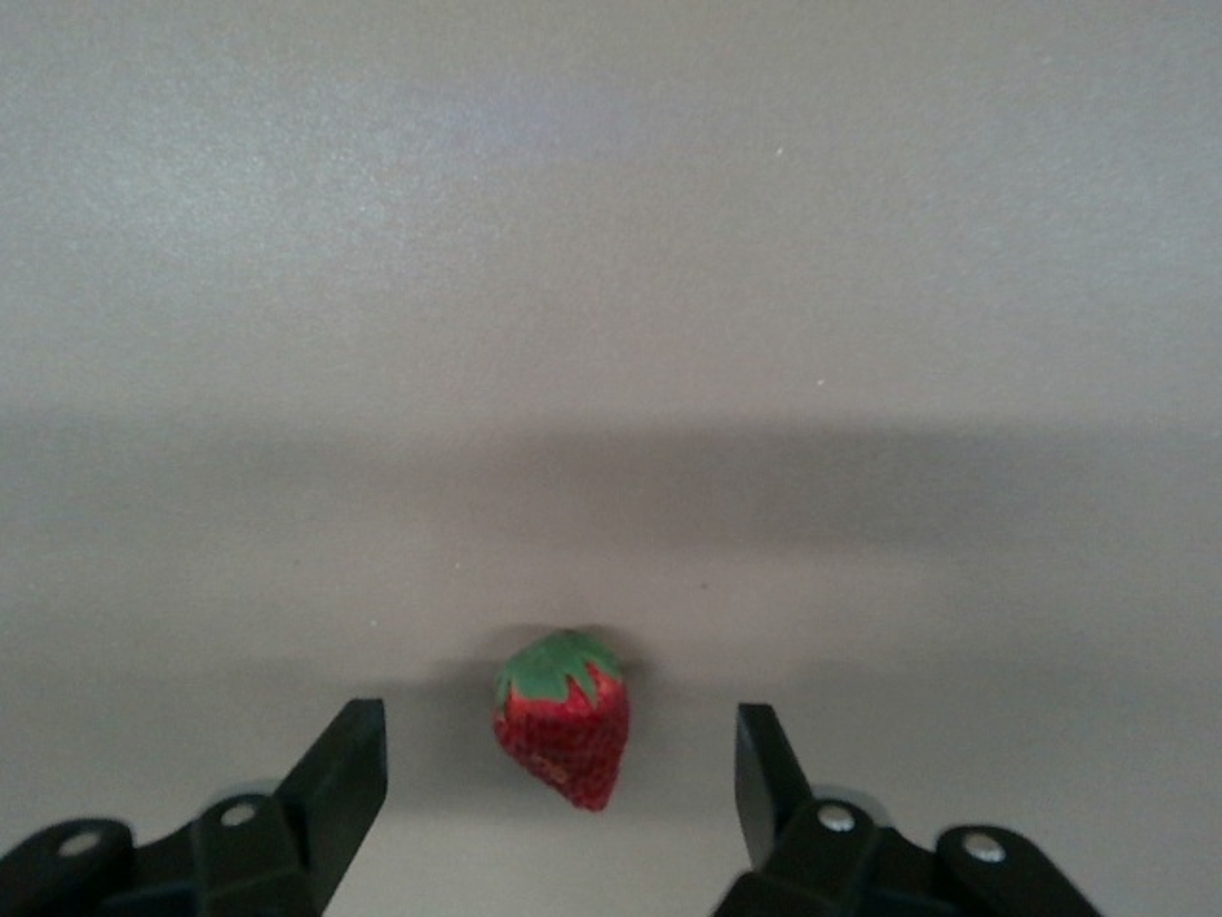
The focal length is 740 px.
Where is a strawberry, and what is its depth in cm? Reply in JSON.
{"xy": [562, 698], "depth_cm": 16.2}
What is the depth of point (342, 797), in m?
0.13
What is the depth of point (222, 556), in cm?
17.6
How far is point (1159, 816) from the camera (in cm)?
19.5
